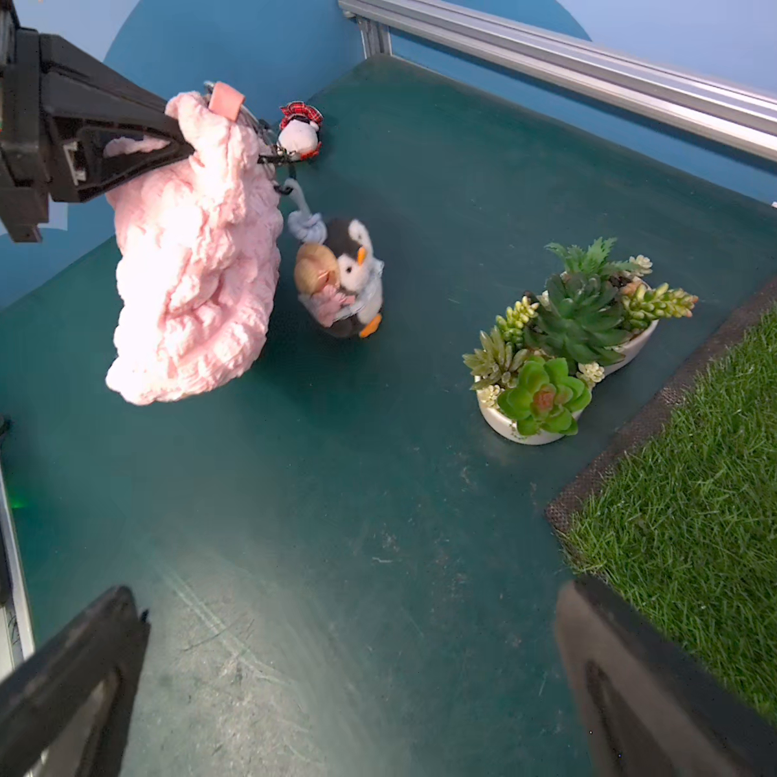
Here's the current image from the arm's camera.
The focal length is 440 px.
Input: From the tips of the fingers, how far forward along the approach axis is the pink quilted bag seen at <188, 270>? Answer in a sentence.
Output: Ignoring sideways offset, the pink quilted bag seen at <188, 270> is ahead of the fingertips along the approach axis by 6.5 inches.
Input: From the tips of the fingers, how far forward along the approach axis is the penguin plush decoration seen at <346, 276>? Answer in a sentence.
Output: Ignoring sideways offset, the penguin plush decoration seen at <346, 276> is ahead of the fingertips along the approach axis by 11.7 inches.
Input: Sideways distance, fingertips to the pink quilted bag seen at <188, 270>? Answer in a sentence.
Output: Seen from the wrist camera, the pink quilted bag seen at <188, 270> is offset from the fingertips by 3.3 inches left.
